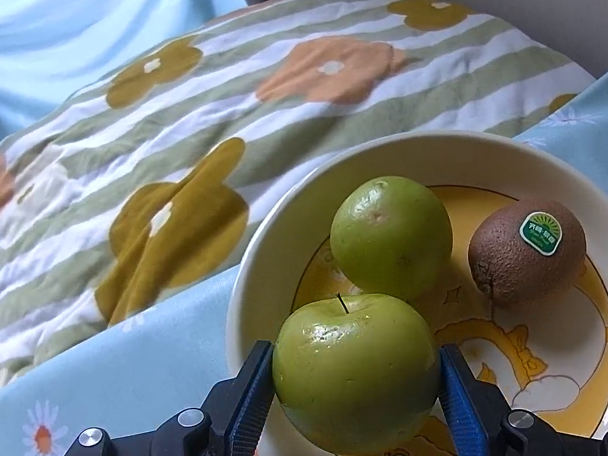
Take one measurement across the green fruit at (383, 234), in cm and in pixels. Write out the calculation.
Actual size ≈ 4.9 cm
Endpoints: (332, 225), (451, 247)
Apparent size = √((451 - 332)² + (247 - 225)²) = 121 px
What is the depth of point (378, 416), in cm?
8.9
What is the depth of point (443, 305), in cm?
16.1
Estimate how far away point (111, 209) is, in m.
0.475
